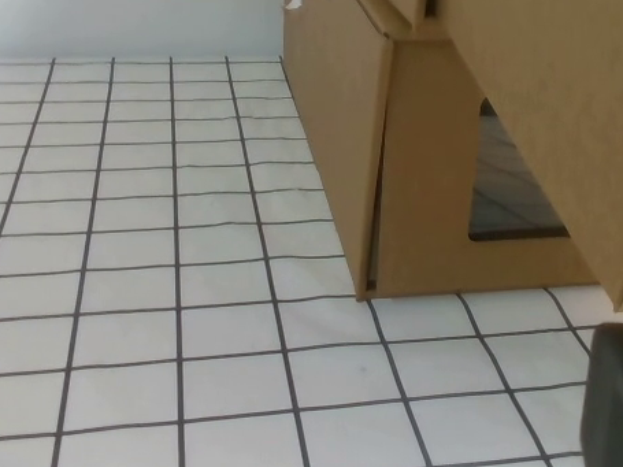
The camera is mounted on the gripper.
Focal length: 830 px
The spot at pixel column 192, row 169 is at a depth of 0.433m.
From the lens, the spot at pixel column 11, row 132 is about 0.463m away.
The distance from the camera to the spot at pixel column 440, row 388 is 0.298m.
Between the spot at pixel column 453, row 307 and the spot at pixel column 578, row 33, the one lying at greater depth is the spot at pixel column 453, row 307.
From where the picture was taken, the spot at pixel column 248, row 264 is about 0.360m away.
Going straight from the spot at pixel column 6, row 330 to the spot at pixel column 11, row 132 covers 0.180m.
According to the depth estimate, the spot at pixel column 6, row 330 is 0.318m from the camera.
